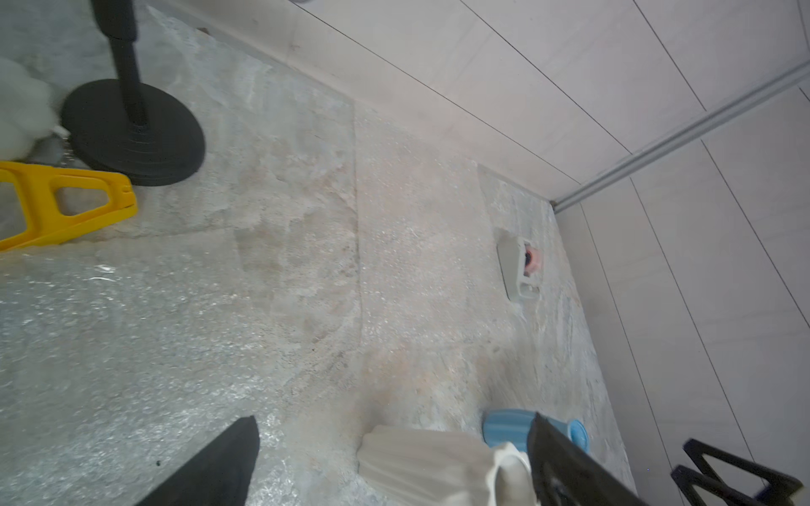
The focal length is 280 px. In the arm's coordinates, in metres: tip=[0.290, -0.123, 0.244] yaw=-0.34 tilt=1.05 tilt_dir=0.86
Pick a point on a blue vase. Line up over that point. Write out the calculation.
Blue vase: pixel (507, 424)
Spot straight below the gripper: (266, 415)
Offset right in the image ≈ 0.302 m
Offset up in the image ≈ -0.012 m
Image right, in the arm's axes = (cos(yaw), sin(yaw)) = (cos(-0.34), sin(-0.34)) = (0.943, -0.333)
Image up, in the arm's axes = (-sin(yaw), cos(yaw)) = (0.333, 0.943)
Move = offset right × image right + offset up × image up = 0.302 × (0.943, -0.333) + (-0.012) × (0.333, 0.943) = (0.281, -0.112) m
Goal = tip + move = (0.290, -0.123) + (0.281, -0.112) = (0.571, -0.235) m
Distance to move = √(0.281² + (-0.112)²) = 0.302 m
Already lined up (within 0.02 m)? 0.302 ≥ 0.02, so no
